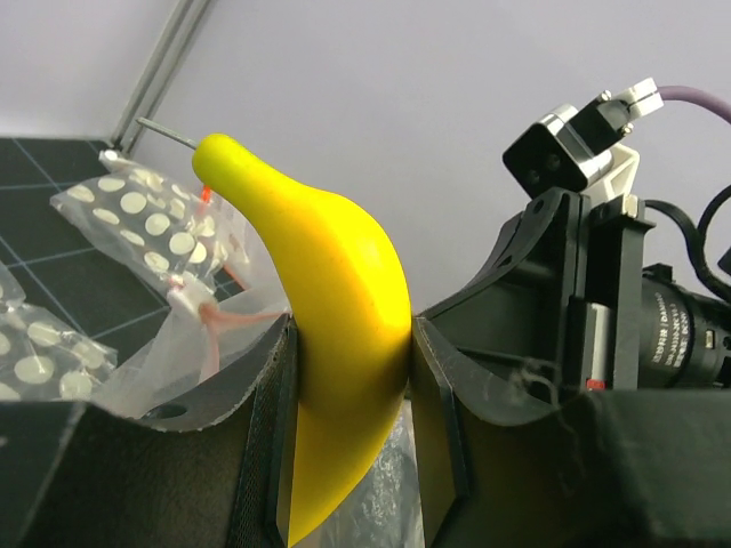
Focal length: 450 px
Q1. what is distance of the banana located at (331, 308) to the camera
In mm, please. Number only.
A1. 122

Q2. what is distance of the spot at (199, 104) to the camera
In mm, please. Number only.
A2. 695

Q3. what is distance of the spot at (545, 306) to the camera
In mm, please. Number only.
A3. 185

